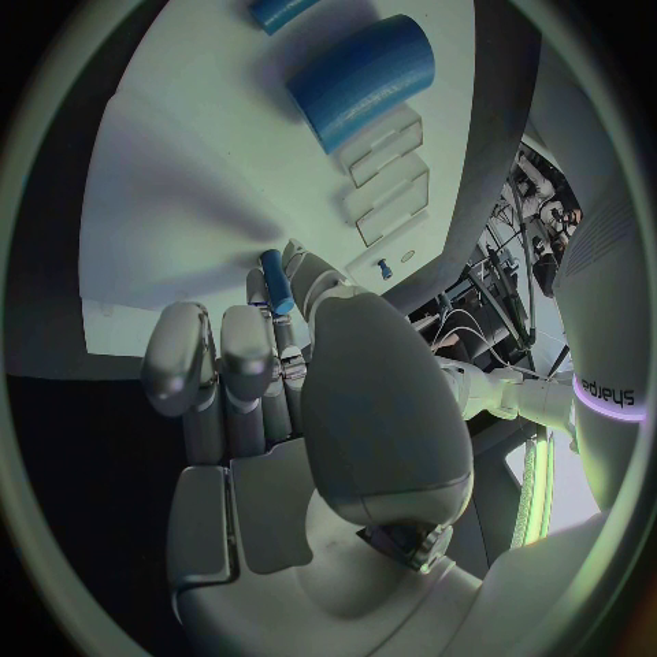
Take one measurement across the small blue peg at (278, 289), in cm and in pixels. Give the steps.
True size ≈ 4.3 cm
Edge pixels: (269, 249), (285, 315)
Apparent size = √((285 - 269)² + (315 - 249)²) = 68 px
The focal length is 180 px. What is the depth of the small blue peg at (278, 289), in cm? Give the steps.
Distance = focal length · true size / apparent size = 180 · 4.3 / 68 = 11.4 cm
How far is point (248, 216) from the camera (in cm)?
10.8
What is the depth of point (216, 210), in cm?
9.3
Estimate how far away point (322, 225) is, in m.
0.14
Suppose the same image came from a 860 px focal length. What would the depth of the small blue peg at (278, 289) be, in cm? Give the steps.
Distance = focal length · true size / apparent size = 860 · 4.3 / 68 = 54.4 cm
